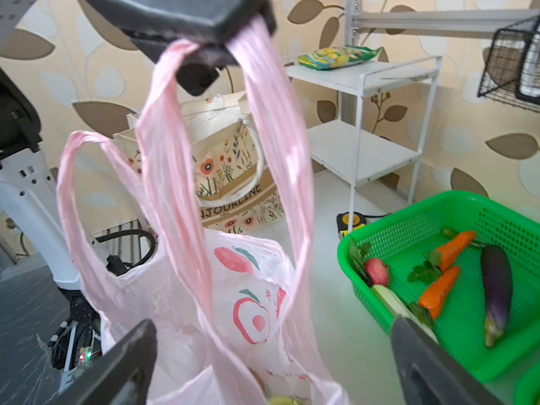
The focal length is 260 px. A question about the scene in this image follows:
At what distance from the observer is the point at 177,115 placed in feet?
0.29

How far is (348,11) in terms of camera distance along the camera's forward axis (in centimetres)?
72.1

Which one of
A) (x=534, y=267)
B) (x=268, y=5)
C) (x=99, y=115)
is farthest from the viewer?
(x=99, y=115)

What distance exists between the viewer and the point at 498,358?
321mm

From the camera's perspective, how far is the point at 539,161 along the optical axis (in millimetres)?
468

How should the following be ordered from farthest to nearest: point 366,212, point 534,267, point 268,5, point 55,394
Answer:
point 366,212
point 534,267
point 55,394
point 268,5

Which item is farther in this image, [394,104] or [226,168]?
[394,104]

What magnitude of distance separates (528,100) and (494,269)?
0.29m

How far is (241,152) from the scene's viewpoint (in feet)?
1.84

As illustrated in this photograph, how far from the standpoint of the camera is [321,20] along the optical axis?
0.72 metres

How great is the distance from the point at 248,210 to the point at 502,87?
0.52 metres

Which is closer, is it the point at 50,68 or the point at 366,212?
the point at 50,68

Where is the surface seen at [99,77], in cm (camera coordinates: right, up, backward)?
(-37.9, 26.2, -57.2)

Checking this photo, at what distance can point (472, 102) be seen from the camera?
53.4 cm

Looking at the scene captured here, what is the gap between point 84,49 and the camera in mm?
539

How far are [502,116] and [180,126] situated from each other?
0.65 meters

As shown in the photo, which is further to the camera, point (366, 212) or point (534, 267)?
point (366, 212)

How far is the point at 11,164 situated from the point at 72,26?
37.2cm

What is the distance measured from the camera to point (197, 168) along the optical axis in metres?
0.49

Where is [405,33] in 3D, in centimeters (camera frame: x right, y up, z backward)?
(33.5, 39.4, -61.7)

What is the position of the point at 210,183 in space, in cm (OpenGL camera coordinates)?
(-12.0, 3.8, -52.7)

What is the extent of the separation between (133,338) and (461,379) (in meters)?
0.09

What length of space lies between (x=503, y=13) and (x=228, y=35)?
621mm
